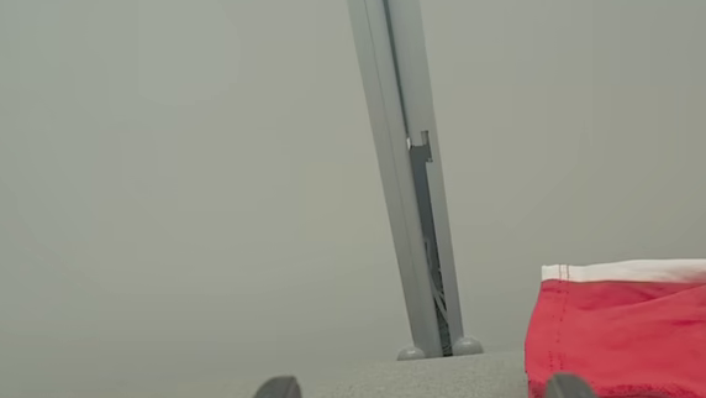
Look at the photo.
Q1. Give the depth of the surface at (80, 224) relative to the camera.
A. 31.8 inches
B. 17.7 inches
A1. A.

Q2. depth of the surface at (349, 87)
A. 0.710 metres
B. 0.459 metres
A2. A.

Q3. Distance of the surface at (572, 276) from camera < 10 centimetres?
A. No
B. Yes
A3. A.

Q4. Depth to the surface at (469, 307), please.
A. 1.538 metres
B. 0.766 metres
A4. B.

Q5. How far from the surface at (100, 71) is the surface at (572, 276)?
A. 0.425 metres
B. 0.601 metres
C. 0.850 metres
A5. B.

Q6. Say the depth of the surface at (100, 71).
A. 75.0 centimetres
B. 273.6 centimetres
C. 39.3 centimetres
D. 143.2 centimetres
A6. A.

